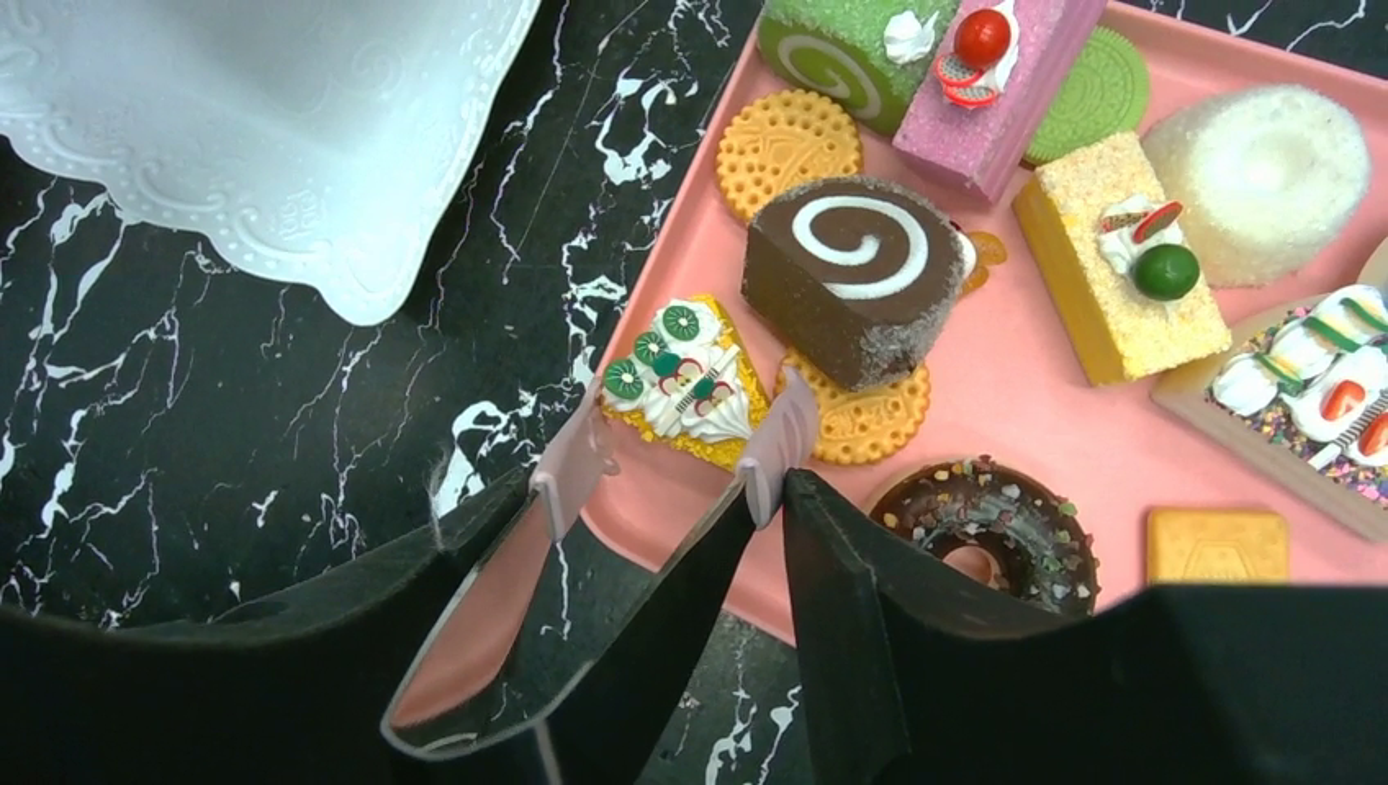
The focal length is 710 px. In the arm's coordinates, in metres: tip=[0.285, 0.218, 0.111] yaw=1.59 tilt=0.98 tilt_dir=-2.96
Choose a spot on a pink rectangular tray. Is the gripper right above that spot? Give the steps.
Pink rectangular tray: pixel (1115, 457)
Going straight down, the gripper lands at: (731, 476)
Offset right in the image ≈ 0.119 m
Offset up in the image ≈ 0.006 m
Image right, in the arm's axes = (cos(yaw), sin(yaw)) = (cos(1.59), sin(1.59)) = (-0.019, 1.000)
Image up, in the arm's axes = (-sin(yaw), cos(yaw)) = (-1.000, -0.019)
Move = offset right × image right + offset up × image up = 0.119 × (-0.019, 1.000) + 0.006 × (-1.000, -0.019) = (-0.008, 0.119) m
Target = tip + move = (0.285, 0.218) + (-0.008, 0.119) = (0.277, 0.337) m
Length of the move = √((-0.008)² + 0.119²) = 0.119 m
Lined up (within 0.02 m)? 0.119 ≥ 0.02, so no
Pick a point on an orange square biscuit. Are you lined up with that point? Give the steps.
Orange square biscuit: pixel (1212, 547)
Going straight down, the gripper lands at: (731, 476)
Offset right in the image ≈ 0.142 m
Offset up in the image ≈ -0.021 m
Image right, in the arm's axes = (cos(yaw), sin(yaw)) = (cos(1.59), sin(1.59)) = (-0.019, 1.000)
Image up, in the arm's axes = (-sin(yaw), cos(yaw)) = (-1.000, -0.019)
Move = offset right × image right + offset up × image up = 0.142 × (-0.019, 1.000) + (-0.021) × (-1.000, -0.019) = (0.018, 0.142) m
Target = tip + move = (0.285, 0.218) + (0.018, 0.142) = (0.303, 0.360) m
Length of the move = √(0.018² + 0.142²) = 0.143 m
Lined up (within 0.02 m)? 0.143 ≥ 0.02, so no
